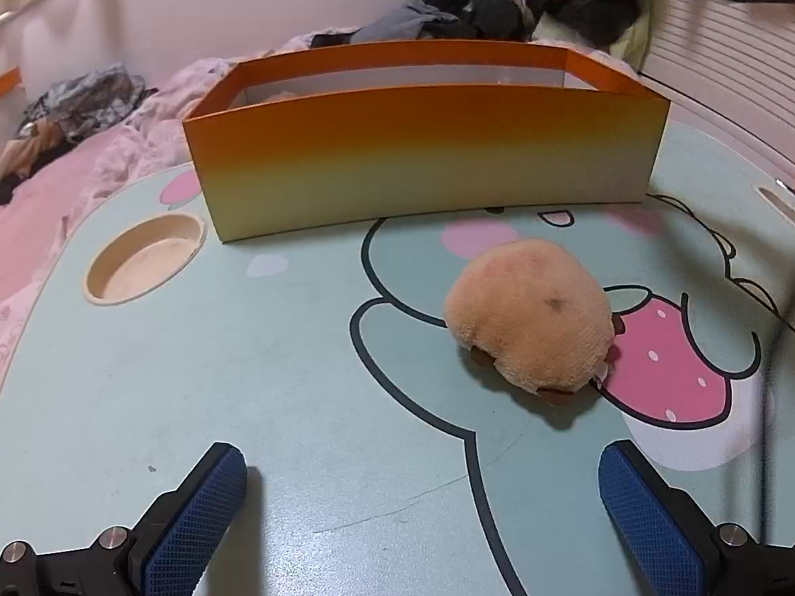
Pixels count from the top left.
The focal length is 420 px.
**Question:** Could you estimate how far the tan plush toy is from the camera?
a: 4.7 in b: 8.3 in
**Answer:** a

**Question:** How wide is the tan plush toy, for grasping purposes?
a: 4.6 in b: 21.8 in c: 10.0 in d: 2.1 in
**Answer:** d

**Question:** Give me the range from the camera to the orange box near (387, 128).
a: 25.9 in b: 13.2 in c: 6.7 in
**Answer:** c

